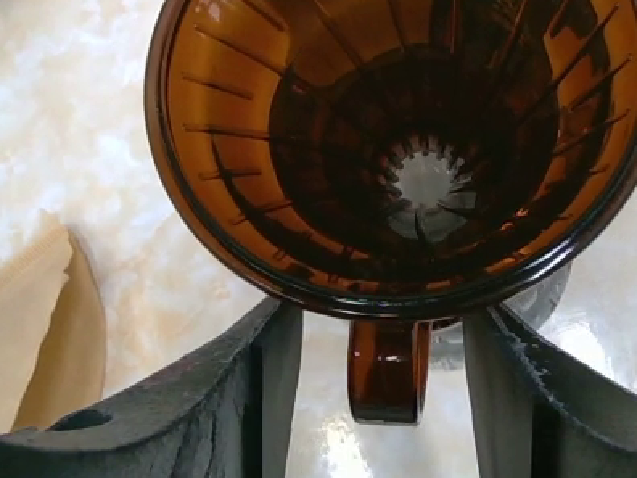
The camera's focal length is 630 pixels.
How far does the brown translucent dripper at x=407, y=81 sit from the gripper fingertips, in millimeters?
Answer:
65 millimeters
